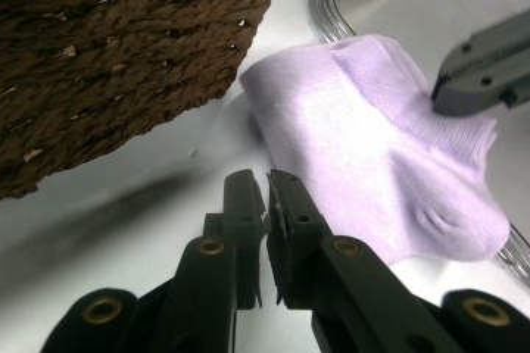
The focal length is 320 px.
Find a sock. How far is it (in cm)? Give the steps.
Pixel: (374, 147)
Edges: (266, 59), (502, 243)
Span in pixels = sqrt((502 - 266)^2 + (243 - 59)^2) = 299 px
Actual span: about 9.6 cm
Depth = focal length * actual span / span in pixels = 320 * 9.6 / 299 = 10.3 cm
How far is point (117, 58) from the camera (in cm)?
7.6
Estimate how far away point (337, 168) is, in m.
0.103
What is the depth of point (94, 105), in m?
0.085
